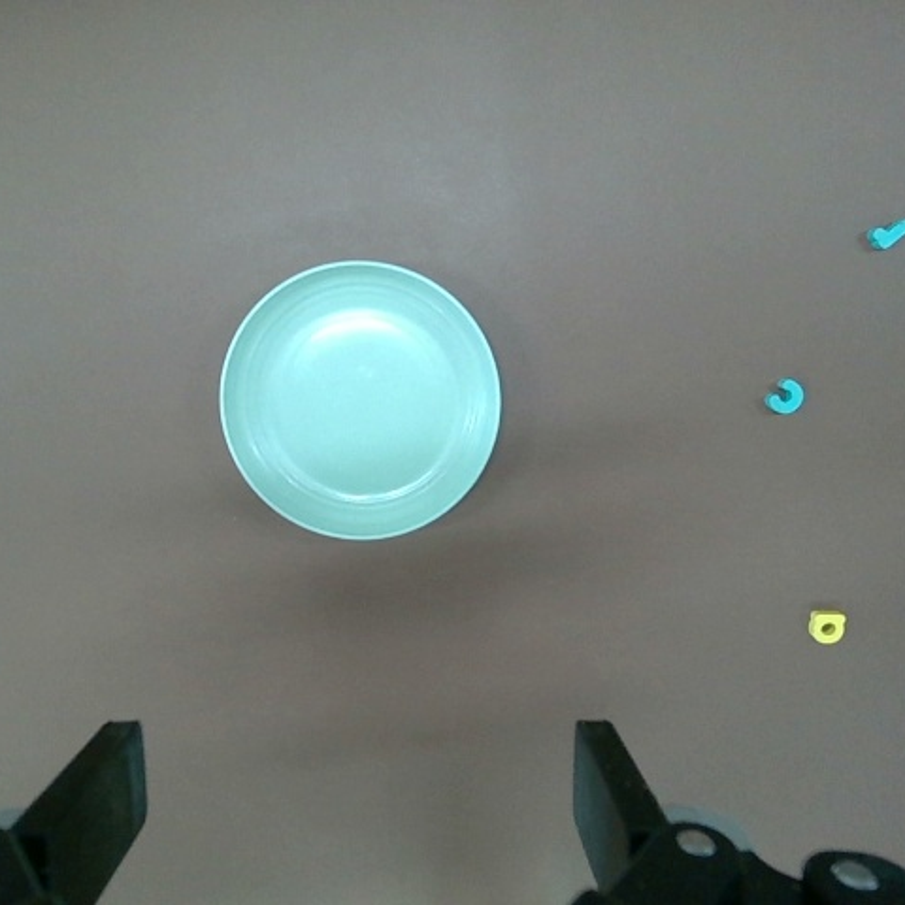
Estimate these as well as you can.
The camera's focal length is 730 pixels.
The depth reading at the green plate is 53 cm.
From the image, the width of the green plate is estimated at 20 cm.
